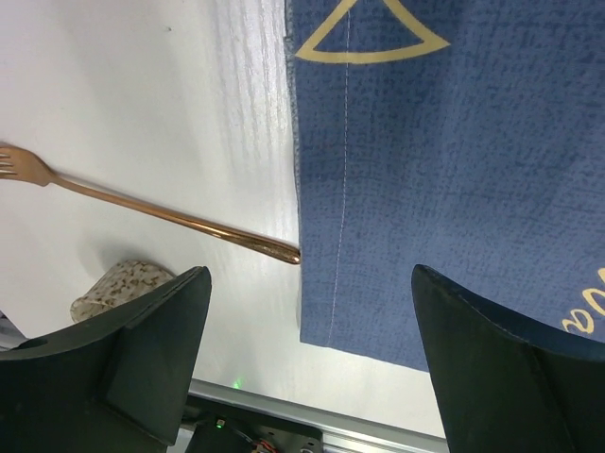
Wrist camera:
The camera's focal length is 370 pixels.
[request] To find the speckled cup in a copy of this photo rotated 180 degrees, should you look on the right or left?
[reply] right
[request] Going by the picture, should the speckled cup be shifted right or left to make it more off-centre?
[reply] left
